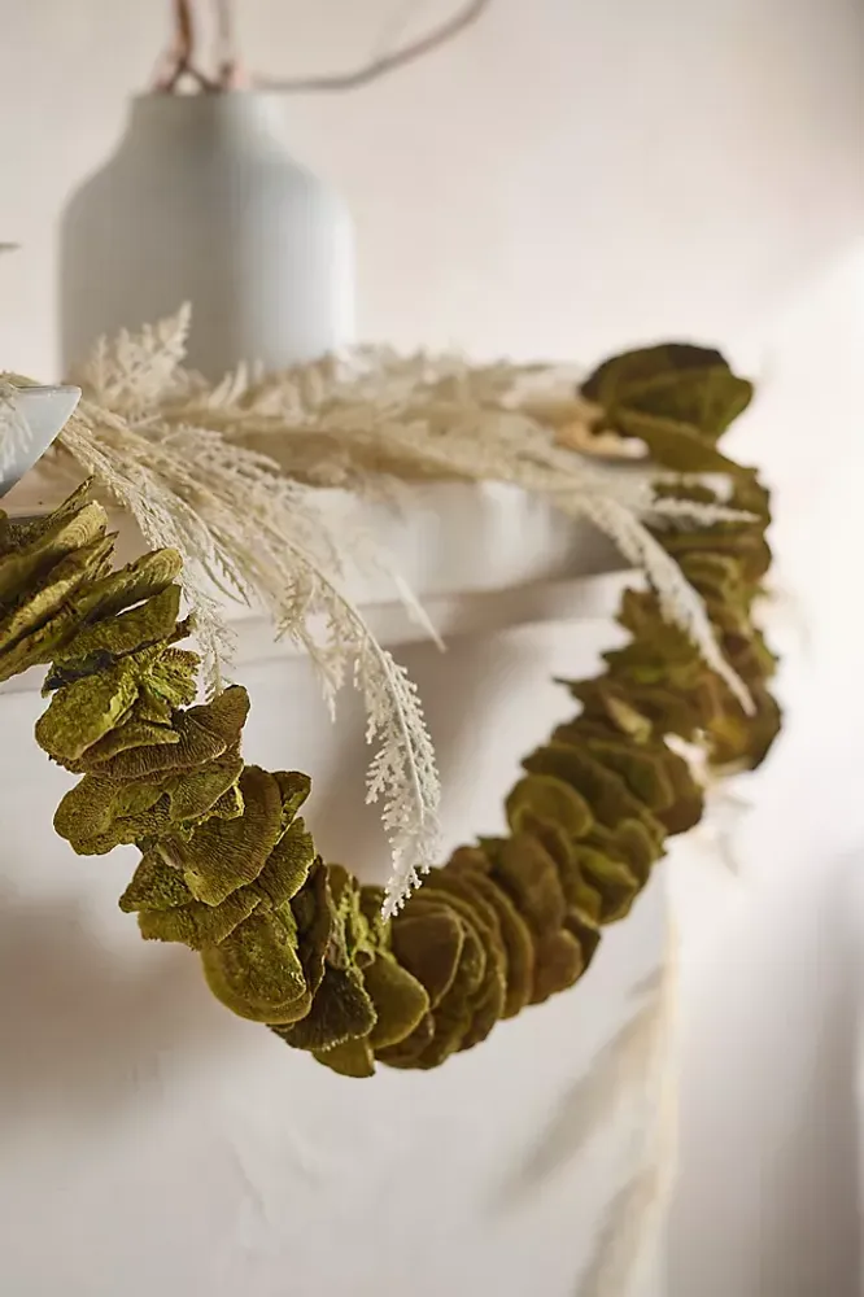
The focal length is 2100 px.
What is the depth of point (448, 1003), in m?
0.972
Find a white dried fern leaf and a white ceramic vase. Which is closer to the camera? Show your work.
White dried fern leaf: at (478, 448), depth ≈ 105.5 cm
White ceramic vase: at (209, 237), depth ≈ 118.4 cm
Depths: 105.5 < 118.4
Answer: white dried fern leaf
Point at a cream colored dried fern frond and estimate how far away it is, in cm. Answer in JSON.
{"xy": [257, 559], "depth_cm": 89.4}
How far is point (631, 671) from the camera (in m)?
1.162
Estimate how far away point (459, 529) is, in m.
1.070
